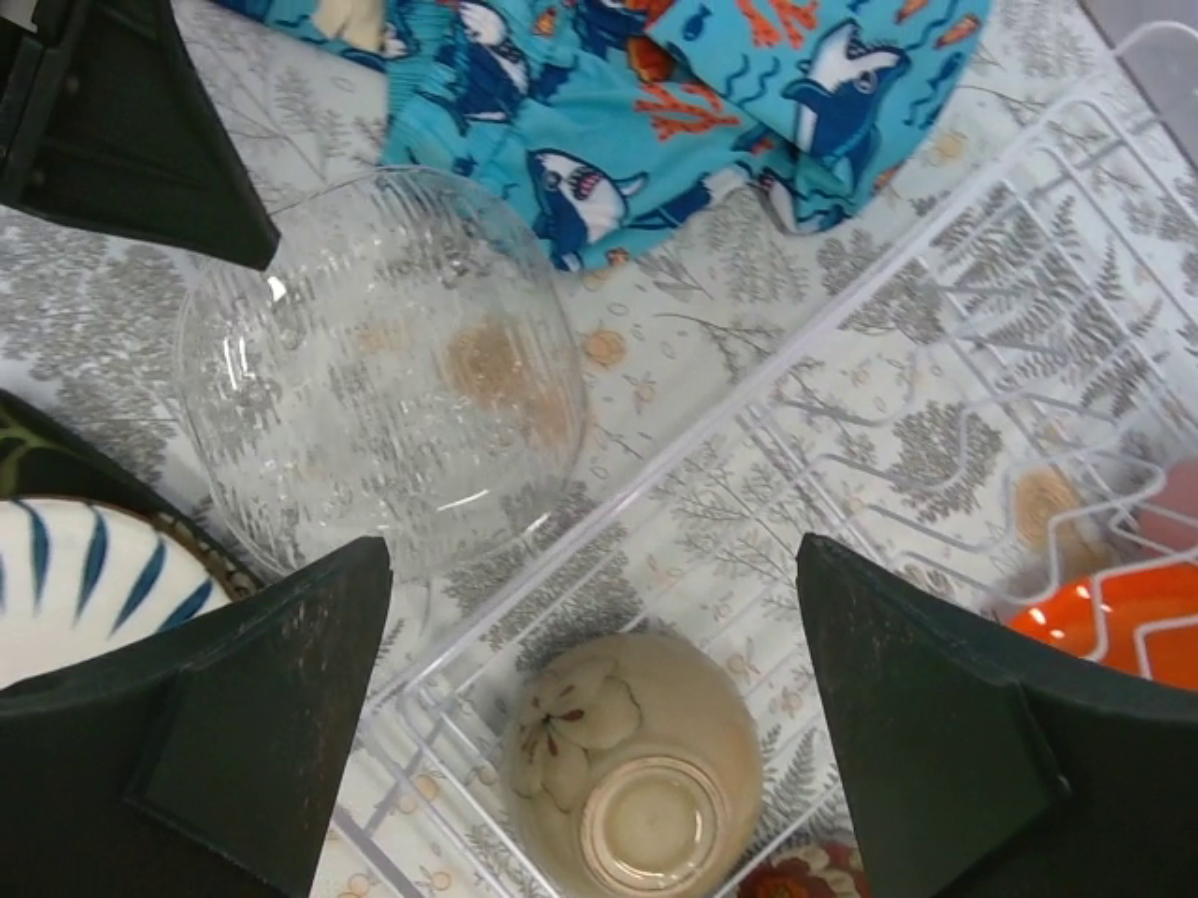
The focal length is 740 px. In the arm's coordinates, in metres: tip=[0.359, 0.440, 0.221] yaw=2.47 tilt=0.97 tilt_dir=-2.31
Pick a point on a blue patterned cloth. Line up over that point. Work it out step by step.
Blue patterned cloth: at (609, 116)
Where the gripper would land: (558, 536)
Gap right in the image: about 0.019 m
Gap up in the image: about 0.182 m
Image right, in the arm's axes = (cos(yaw), sin(yaw)) = (cos(2.47), sin(2.47)) = (-0.783, 0.622)
Image up, in the arm's axes = (-sin(yaw), cos(yaw)) = (-0.622, -0.783)
Move = gap right * image right + gap up * image up = 0.019 * (-0.783, 0.622) + 0.182 * (-0.622, -0.783) = (-0.128, -0.131) m
Target = tip + move = (0.359, 0.440) + (-0.128, -0.131) = (0.231, 0.309) m
Length of the move = sqrt((-0.128)^2 + (-0.131)^2) = 0.183 m
Lined up to begin with (within 0.02 m)? 0.183 >= 0.02, so no
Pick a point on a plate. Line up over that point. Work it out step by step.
Plate: at (94, 580)
Where the gripper would land: (558, 536)
Gap right in the image: about -0.197 m
Gap up in the image: about -0.019 m
Image right, in the arm's axes = (cos(yaw), sin(yaw)) = (cos(2.47), sin(2.47)) = (-0.783, 0.622)
Image up, in the arm's axes = (-sin(yaw), cos(yaw)) = (-0.622, -0.783)
Move = gap right * image right + gap up * image up = -0.197 * (-0.783, 0.622) + (-0.019) * (-0.622, -0.783) = (0.166, -0.108) m
Target = tip + move = (0.359, 0.440) + (0.166, -0.108) = (0.525, 0.332) m
Length of the move = sqrt(0.166^2 + (-0.108)^2) = 0.198 m
Lined up to begin with (within 0.02 m)? 0.198 >= 0.02, so no
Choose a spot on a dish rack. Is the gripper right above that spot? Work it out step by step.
Dish rack: at (976, 421)
Where the gripper would land: (558, 536)
Gap right in the image: about 0.210 m
Gap up in the image: about 0.059 m
Image right, in the arm's axes = (cos(yaw), sin(yaw)) = (cos(2.47), sin(2.47)) = (-0.783, 0.622)
Image up, in the arm's axes = (-sin(yaw), cos(yaw)) = (-0.622, -0.783)
Move = gap right * image right + gap up * image up = 0.210 * (-0.783, 0.622) + 0.059 * (-0.622, -0.783) = (-0.201, 0.084) m
Target = tip + move = (0.359, 0.440) + (-0.201, 0.084) = (0.158, 0.524) m
Length of the move = sqrt((-0.201)^2 + 0.084^2) = 0.218 m
Lined up (within 0.02 m)? 0.218 >= 0.02, so no
